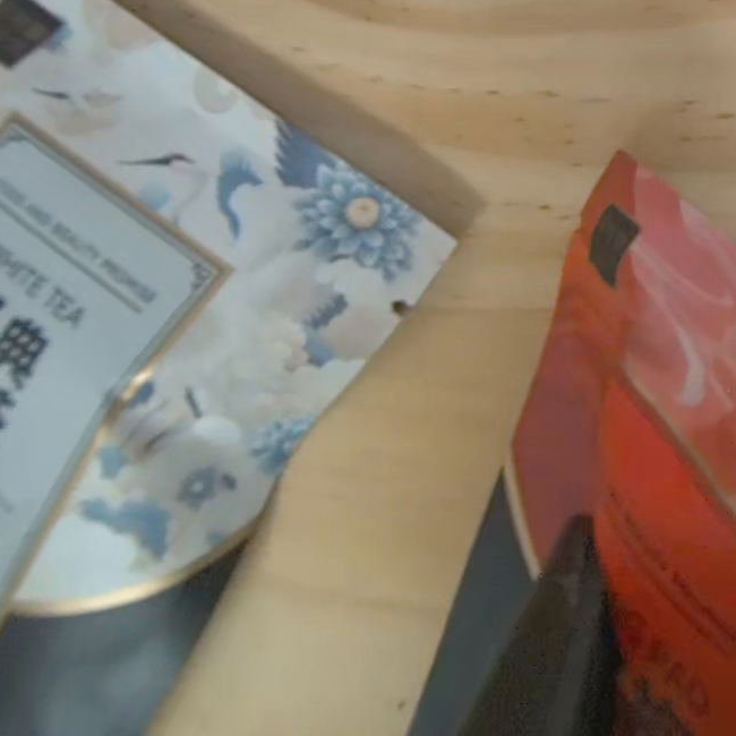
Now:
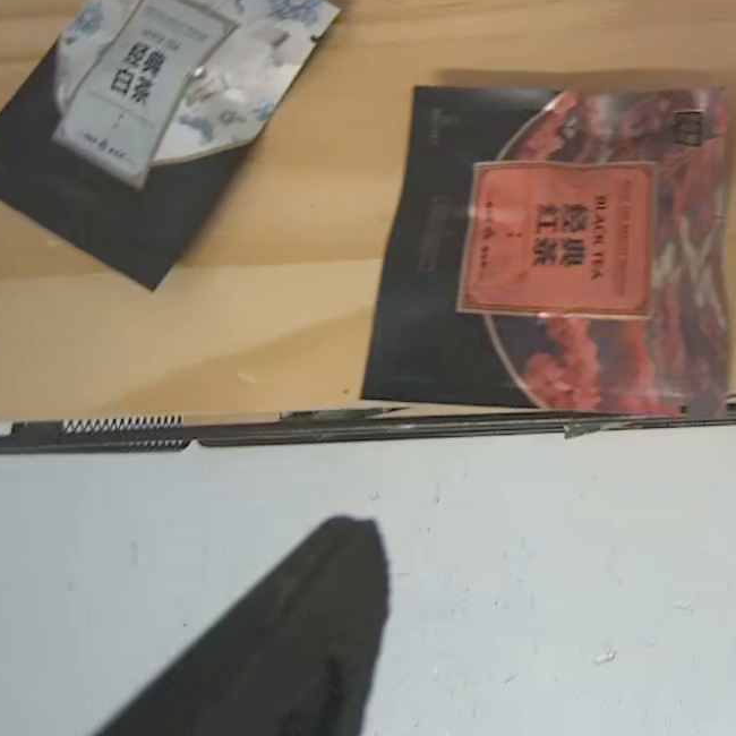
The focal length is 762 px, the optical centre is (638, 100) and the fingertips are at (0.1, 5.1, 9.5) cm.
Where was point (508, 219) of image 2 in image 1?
out of view
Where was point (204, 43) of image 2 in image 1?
[146, 314]
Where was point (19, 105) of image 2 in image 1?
out of view
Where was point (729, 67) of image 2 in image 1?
out of view
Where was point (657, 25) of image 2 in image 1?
out of view
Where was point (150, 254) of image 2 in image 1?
out of view
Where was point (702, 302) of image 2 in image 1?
out of view
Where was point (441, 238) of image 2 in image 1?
out of view
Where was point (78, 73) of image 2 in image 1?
out of view
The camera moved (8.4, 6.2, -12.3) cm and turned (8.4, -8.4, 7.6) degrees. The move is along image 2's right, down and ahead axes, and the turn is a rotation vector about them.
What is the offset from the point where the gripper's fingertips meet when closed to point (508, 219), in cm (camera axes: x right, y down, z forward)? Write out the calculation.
Match in image 1: out of view, so can't triangulate
Depth ≈ 20.0 cm
Right of the camera ≈ -3.4 cm
Down from the camera ≈ 2.9 cm
Offset = (right, down, depth) − fingertips = (-3.4, 2.9, 20.0) − (0.1, 5.1, 9.5) = (-3.5, -2.2, 10.5) cm
Between the fingers? no
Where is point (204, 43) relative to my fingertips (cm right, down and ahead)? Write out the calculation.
Match in image 1: (146, 314)
Lens distortion: small
Corrected for the turn = (146, 314) rotated by (-8.4, 8.4, -7.6) degrees = (307, 474)
Disparity in y = 474 − 43 = 431 px
Pixels from centre = 474 − 100 = 374 px
Depth = (focal length × move down − pixels from centre × move ahead) / disparity = (762 × 6.2 − 374 × (-12.3)) / 431 = (4724.4 − (-4600.2)) / 431 = 9324.6 / 431 = 21.6 cm
Right of the camera ≈ -12.4 cm
Down from the camera ≈ -1.5 cm
Offset = (right, down, depth) − fingertips = (-12.4, -1.5, 21.6) − (0.1, 5.1, 9.5) = (-12.5, -6.6, 12.1) cm
Between the fingers? no
